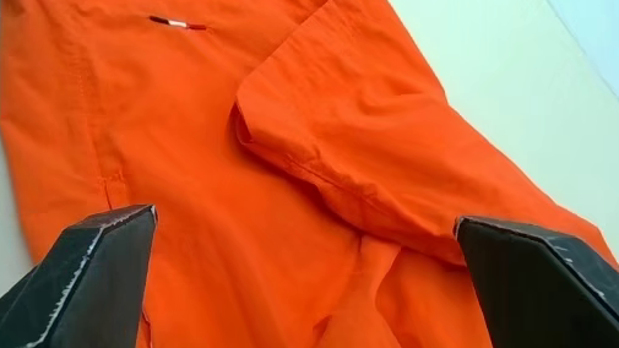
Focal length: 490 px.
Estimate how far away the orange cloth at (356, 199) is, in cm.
25.3
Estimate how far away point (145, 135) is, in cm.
24.1
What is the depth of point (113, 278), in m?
0.08
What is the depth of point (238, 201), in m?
0.24
